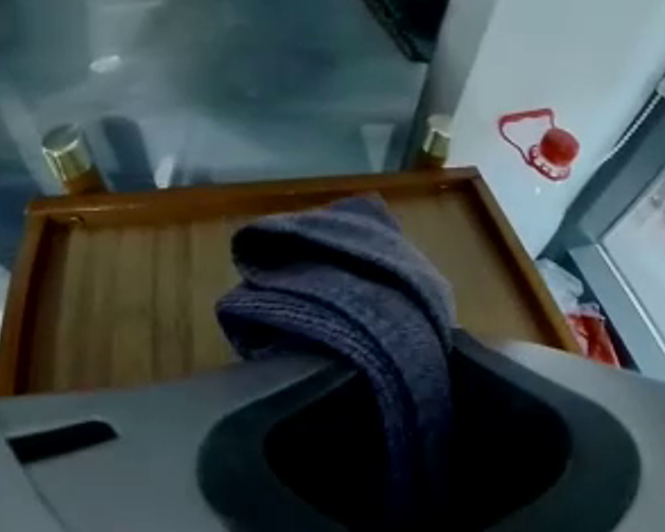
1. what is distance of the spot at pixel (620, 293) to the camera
427 mm
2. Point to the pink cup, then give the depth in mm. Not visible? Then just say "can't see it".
can't see it
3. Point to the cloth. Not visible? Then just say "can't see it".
(360, 304)
